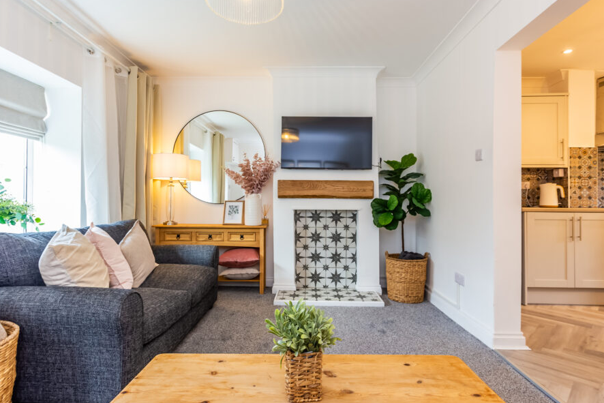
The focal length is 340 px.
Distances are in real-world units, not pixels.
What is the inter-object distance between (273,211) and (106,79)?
6.80 feet

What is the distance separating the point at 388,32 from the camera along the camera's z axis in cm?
288

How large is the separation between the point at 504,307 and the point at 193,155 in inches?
133

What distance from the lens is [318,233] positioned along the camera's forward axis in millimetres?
3895

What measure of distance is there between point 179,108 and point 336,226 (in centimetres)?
231

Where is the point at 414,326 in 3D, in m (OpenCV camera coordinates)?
(0.92, 1.02, 2.80)

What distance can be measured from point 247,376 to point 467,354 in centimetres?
173

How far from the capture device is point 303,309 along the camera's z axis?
1100mm

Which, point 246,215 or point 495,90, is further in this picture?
point 246,215

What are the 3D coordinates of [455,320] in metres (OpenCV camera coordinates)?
(1.30, 1.01, 2.92)

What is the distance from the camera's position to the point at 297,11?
8.22 ft

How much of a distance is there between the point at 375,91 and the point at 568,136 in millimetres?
2072

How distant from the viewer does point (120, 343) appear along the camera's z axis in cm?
157

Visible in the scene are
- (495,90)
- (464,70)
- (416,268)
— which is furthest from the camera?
(416,268)

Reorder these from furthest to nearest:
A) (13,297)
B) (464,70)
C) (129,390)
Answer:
1. (464,70)
2. (13,297)
3. (129,390)

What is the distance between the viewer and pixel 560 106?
360 cm

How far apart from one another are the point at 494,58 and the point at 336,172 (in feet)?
5.92

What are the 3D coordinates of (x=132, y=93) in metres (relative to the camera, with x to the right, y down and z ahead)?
(-1.69, -1.07, 3.33)

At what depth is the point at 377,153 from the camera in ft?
12.4

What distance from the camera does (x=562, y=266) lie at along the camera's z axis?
10.8 ft

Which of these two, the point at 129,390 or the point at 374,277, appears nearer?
the point at 129,390

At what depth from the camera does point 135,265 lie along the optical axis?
8.02ft

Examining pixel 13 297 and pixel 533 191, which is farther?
pixel 533 191
